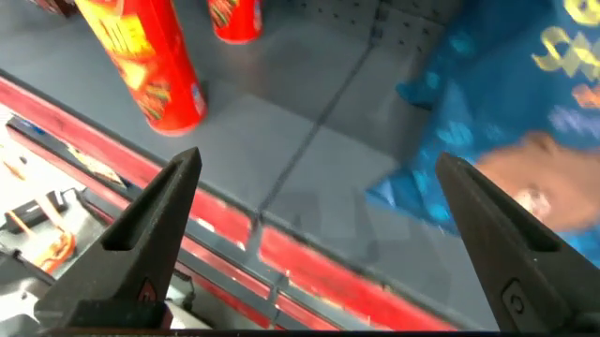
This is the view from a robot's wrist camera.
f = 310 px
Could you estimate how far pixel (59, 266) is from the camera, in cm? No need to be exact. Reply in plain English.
110 centimeters or so.
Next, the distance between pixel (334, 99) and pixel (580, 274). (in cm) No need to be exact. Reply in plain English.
32 centimeters
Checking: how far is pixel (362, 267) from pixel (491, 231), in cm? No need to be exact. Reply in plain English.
They're about 19 centimeters apart.
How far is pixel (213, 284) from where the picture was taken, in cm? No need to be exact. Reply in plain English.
The depth is 101 centimeters.
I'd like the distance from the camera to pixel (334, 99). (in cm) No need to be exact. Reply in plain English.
Pixel (334, 99) sits about 37 centimeters away.
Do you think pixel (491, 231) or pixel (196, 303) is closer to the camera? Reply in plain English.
It looks like pixel (491, 231) is nearer.
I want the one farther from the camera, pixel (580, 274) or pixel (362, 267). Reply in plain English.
It would be pixel (362, 267).
